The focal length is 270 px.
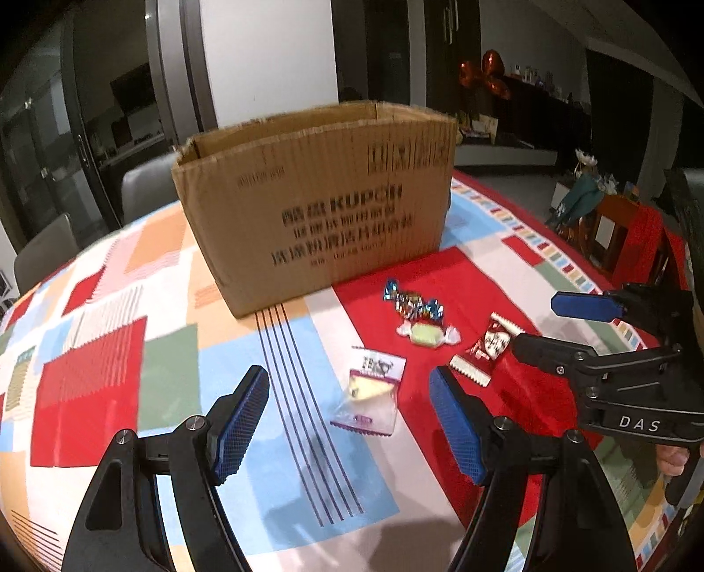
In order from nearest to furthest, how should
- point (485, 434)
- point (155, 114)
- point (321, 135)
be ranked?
point (485, 434) < point (321, 135) < point (155, 114)

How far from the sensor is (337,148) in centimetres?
16.8

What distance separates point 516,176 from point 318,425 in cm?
322.6

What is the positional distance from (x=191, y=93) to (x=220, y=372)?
1354 millimetres

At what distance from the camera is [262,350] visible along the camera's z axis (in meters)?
0.220

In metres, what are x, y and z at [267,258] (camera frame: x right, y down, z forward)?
(-0.065, -0.033, 0.210)

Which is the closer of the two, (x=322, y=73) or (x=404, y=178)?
(x=404, y=178)

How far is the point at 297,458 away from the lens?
15.7cm

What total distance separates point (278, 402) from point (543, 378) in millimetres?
218

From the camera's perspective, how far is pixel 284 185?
0.567 feet

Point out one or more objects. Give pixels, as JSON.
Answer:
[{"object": "clear packet", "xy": [370, 398]}]

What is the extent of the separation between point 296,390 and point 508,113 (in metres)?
3.224

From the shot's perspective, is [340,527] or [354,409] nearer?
[340,527]

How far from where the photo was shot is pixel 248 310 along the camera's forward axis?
0.241 m

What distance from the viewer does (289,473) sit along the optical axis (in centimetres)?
14.9

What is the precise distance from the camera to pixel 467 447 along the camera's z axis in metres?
0.073

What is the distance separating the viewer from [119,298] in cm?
28.2

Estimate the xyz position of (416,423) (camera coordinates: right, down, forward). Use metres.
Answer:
(0.046, 0.086, 0.170)
